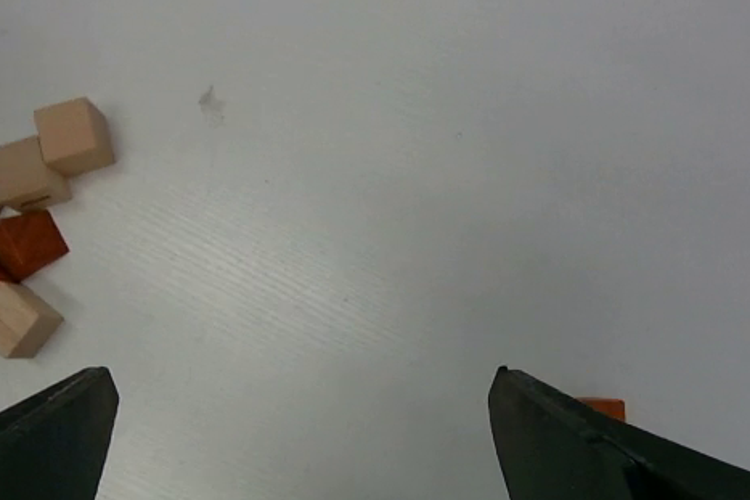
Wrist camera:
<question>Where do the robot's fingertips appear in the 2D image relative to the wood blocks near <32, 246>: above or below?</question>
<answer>Below</answer>
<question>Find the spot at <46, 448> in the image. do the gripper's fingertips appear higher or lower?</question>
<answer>Higher</answer>
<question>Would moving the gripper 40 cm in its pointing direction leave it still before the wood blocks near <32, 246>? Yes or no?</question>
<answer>No</answer>
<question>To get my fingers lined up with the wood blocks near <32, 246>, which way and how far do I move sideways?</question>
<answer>Left: 14.6 cm</answer>
